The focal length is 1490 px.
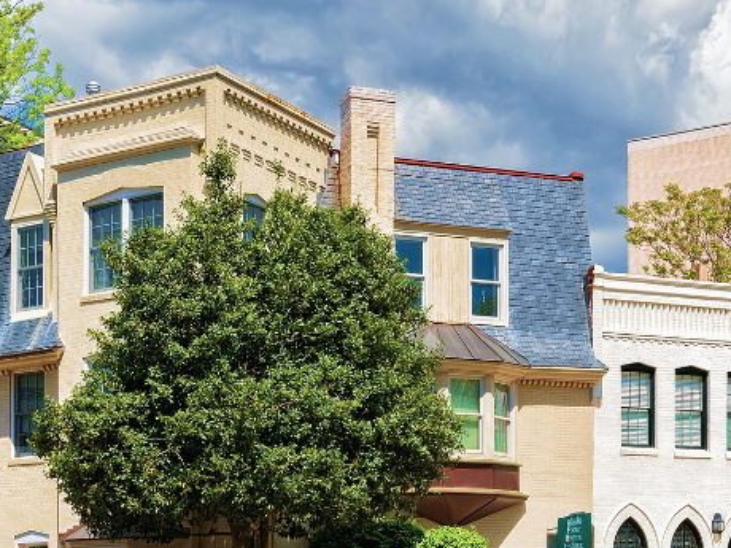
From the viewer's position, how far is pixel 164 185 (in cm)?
2671

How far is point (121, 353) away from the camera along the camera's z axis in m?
22.1

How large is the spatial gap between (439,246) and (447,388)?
333 centimetres

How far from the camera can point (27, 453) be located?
1136 inches

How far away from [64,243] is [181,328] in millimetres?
6978

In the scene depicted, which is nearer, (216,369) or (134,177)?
(216,369)

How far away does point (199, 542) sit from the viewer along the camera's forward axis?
26.3m

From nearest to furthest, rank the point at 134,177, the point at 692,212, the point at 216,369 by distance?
the point at 216,369 < the point at 134,177 < the point at 692,212

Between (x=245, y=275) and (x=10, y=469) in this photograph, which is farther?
(x=10, y=469)

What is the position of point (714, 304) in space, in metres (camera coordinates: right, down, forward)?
(7.86, 0.69, 33.69)

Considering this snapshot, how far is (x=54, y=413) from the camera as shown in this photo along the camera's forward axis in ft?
73.1

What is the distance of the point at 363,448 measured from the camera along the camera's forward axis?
2186 cm

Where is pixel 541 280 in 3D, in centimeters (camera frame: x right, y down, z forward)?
(379, 14, 3219)

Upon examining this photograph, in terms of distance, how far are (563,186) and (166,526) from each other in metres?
14.6

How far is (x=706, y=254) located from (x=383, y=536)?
2664cm

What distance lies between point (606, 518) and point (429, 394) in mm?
10421

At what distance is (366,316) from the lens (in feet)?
73.8

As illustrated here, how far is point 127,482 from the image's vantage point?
21.3m

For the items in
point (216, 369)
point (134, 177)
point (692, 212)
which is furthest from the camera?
point (692, 212)

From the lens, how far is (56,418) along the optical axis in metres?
22.3

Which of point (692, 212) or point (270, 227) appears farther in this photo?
point (692, 212)

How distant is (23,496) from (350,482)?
31.7ft

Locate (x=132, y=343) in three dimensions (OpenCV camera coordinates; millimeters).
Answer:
(-3471, 1044, 22069)
